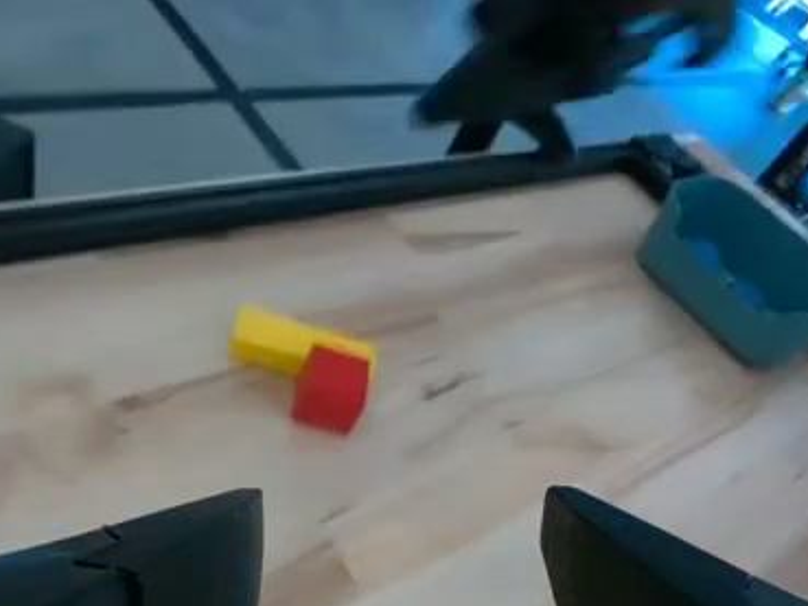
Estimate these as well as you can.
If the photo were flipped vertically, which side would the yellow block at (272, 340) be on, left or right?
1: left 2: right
1
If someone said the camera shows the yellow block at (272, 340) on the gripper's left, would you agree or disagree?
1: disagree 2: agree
2
